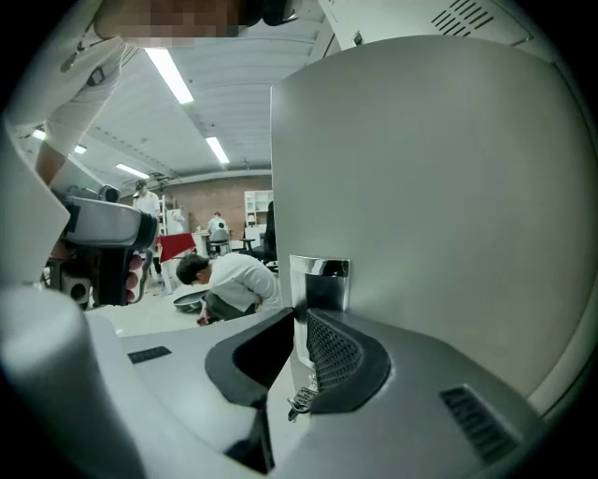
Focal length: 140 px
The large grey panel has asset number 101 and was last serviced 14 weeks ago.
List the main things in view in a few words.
Gripper jaws, grey panel, metal plate, people, ceiling lights, shelves, chair

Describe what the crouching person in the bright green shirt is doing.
The shirt is white; they're crouching, looking down.

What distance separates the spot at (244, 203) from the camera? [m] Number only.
4.26

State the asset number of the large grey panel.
The large grey panel's asset number is 101.

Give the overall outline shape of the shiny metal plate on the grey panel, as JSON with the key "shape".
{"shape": "rectangle"}

